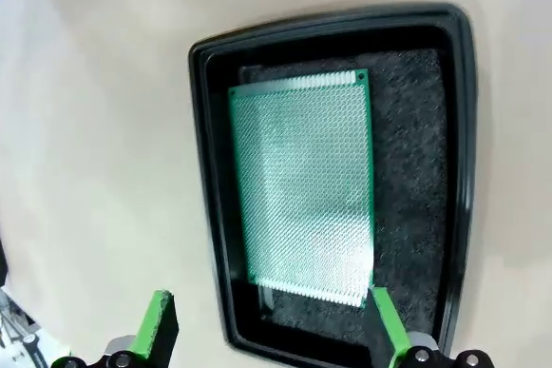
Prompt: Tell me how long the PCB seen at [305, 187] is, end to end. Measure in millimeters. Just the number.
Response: 121

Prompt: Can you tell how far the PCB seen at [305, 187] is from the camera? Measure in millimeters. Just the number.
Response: 175

